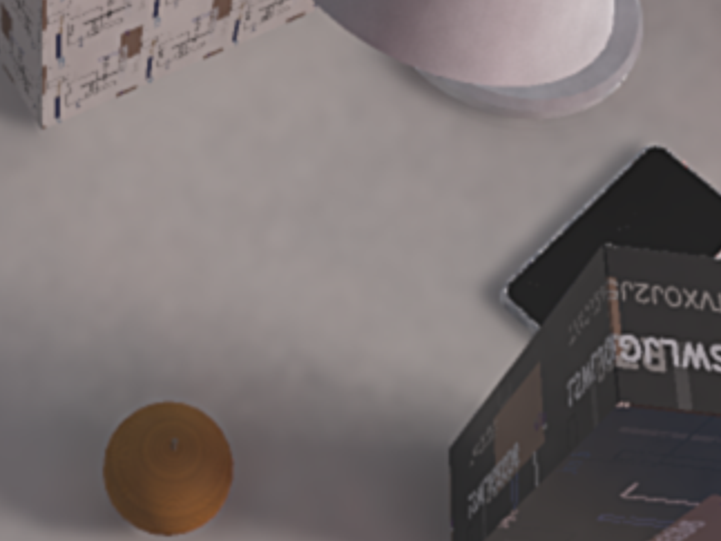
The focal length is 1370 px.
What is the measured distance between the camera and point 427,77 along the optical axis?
79.6cm

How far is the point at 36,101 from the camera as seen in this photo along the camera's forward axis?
72.1cm

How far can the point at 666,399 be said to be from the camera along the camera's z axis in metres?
0.487

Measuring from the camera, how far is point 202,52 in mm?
770
